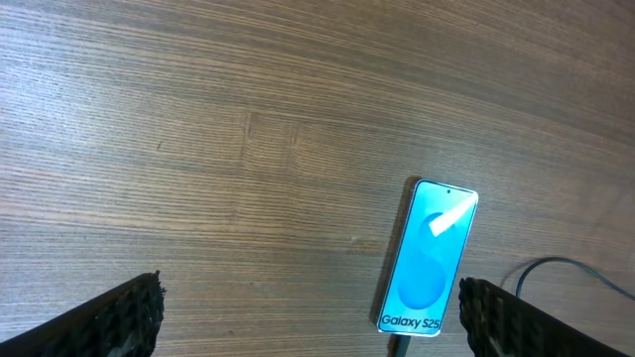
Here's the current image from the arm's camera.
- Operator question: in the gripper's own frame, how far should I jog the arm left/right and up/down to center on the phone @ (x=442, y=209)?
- It's 11.4 cm right and 8.3 cm down.
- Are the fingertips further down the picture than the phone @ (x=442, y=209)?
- Yes.
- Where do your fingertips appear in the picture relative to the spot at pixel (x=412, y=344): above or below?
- In the picture, the fingertips are above the spot at pixel (x=412, y=344).
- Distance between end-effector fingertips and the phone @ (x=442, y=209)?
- The phone @ (x=442, y=209) is 23.1 cm away.
